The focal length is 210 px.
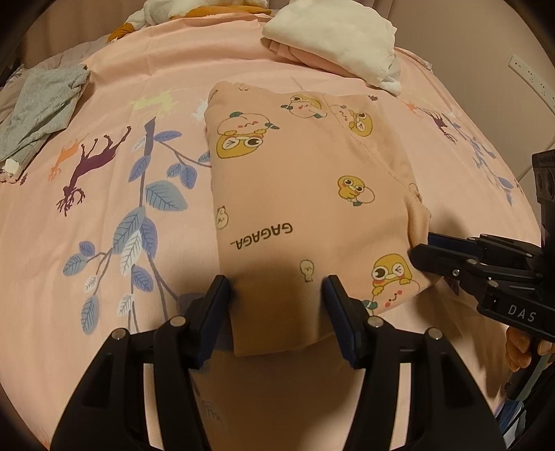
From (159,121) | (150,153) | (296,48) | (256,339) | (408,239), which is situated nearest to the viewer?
(256,339)

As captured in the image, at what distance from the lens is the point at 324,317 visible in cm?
10.3

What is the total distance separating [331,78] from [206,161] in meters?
0.30

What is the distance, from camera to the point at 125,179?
0.15m

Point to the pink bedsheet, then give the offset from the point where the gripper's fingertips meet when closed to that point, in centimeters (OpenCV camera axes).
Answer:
(104, 243), offset (-13.3, -2.2, -0.9)

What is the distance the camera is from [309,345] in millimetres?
108

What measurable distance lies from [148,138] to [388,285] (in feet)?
0.84

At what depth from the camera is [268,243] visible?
0.369ft

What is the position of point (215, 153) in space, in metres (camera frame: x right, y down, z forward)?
(-0.045, -0.053, 0.143)

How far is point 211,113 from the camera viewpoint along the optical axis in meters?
0.16

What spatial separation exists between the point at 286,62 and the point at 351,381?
0.50m

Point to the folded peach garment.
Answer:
(305, 194)

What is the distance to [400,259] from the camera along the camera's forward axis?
128mm

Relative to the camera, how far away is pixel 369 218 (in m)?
0.13

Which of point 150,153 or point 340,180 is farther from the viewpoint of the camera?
point 150,153

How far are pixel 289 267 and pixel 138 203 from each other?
12.9cm

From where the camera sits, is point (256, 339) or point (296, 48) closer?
point (256, 339)

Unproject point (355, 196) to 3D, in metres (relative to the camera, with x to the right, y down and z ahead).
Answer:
(0.053, -0.021, 0.139)

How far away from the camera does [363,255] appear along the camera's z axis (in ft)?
0.41
